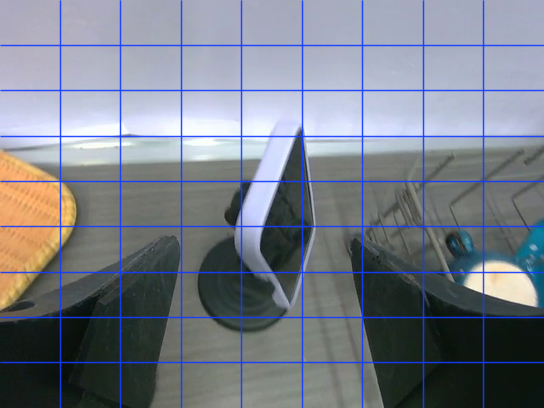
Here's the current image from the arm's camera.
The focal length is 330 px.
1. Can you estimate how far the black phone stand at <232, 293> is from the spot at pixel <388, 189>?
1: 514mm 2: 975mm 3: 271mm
3
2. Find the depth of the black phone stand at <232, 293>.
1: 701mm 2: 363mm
2
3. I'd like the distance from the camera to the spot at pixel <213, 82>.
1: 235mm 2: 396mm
2
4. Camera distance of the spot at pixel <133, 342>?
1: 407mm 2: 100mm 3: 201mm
2
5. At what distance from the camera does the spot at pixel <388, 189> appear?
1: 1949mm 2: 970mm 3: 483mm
3
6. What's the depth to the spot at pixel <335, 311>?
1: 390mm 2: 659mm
1
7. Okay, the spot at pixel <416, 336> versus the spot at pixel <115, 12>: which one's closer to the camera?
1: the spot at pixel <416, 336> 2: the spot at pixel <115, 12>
1
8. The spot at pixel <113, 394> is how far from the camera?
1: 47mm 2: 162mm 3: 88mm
3
